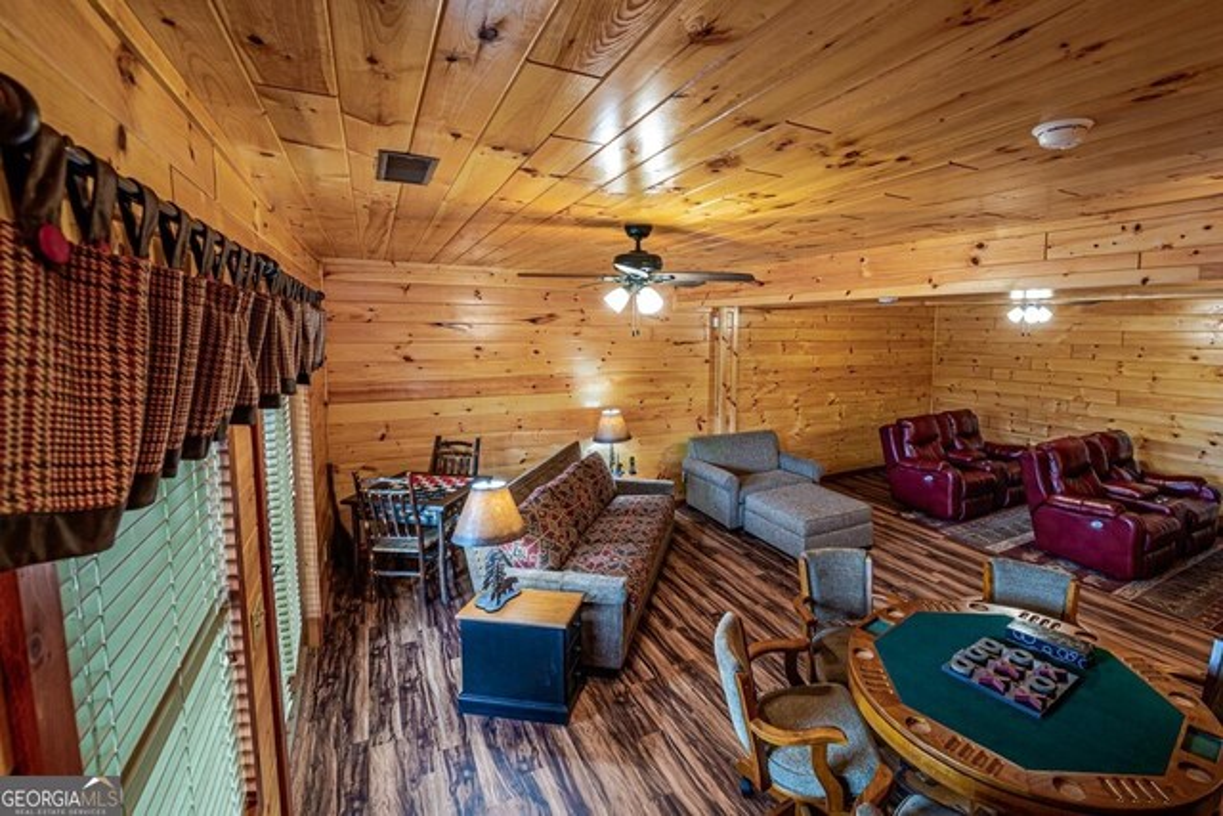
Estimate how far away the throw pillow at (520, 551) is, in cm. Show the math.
Edge pixels: (501, 552), (545, 552)
Physical size: about 26.7 cm
Size in the image = 545 - 501 = 44 px
Focal length: about 570 px
Distance from the camera = focal length * physical size / size in the image = 570 * 26.7 / 44 = 345.9 cm
